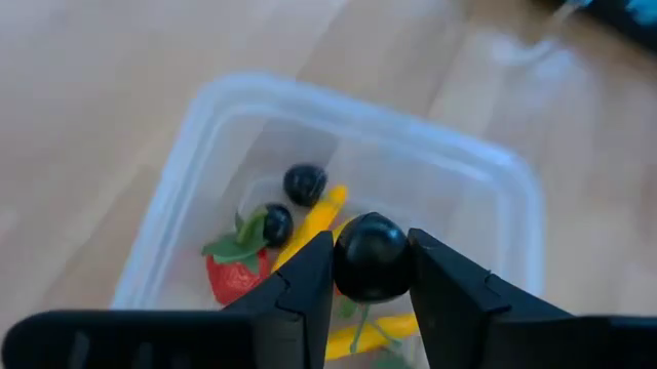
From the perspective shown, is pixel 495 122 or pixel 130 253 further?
pixel 495 122

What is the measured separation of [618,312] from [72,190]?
13.69 inches

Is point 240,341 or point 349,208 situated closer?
point 240,341

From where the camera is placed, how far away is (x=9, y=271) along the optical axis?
0.156 meters

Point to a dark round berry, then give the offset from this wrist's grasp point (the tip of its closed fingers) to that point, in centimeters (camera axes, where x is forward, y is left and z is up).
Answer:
[372, 255], offset (-2.3, 0.0, 0.2)

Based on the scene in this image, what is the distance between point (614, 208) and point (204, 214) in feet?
0.961

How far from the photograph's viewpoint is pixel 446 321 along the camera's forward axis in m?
0.073

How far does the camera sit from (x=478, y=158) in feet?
0.754

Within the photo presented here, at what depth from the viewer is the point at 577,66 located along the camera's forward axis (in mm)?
279

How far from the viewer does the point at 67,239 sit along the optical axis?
0.539ft

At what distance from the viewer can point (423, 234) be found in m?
0.100

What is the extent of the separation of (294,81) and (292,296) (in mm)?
176

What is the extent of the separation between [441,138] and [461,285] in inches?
6.88

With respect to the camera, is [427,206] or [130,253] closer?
[130,253]

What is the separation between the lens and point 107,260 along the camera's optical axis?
0.166m

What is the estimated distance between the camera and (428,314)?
8.3cm

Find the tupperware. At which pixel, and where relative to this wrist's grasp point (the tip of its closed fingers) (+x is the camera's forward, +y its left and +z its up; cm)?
(204,133), offset (8.4, 8.4, 5.1)

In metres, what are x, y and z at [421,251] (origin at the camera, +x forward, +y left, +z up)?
(0.087, -0.023, -0.017)

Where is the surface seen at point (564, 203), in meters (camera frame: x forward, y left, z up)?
(0.240, -0.170, -0.011)
